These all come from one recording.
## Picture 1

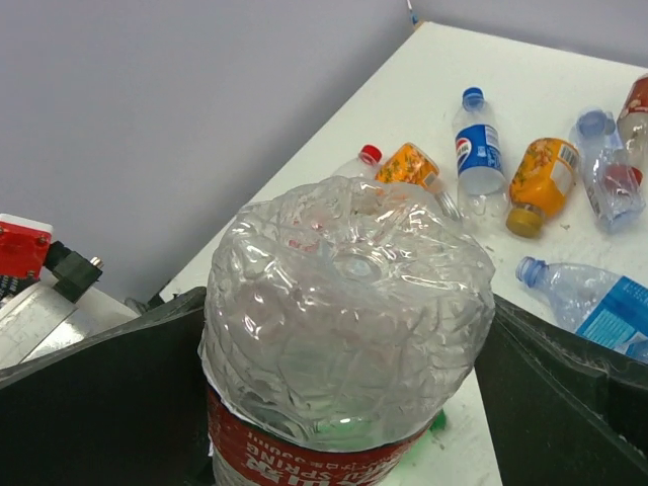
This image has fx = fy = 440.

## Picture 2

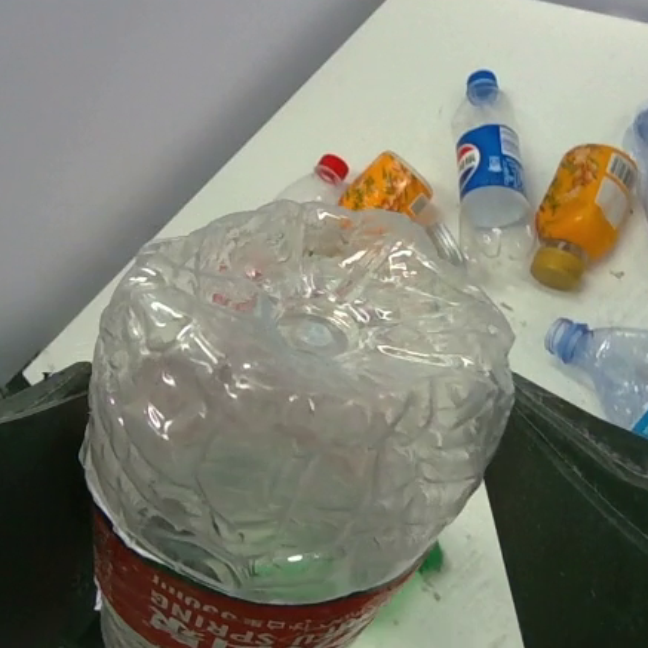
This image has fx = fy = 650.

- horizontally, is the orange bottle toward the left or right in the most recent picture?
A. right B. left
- A
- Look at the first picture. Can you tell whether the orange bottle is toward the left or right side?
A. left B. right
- B
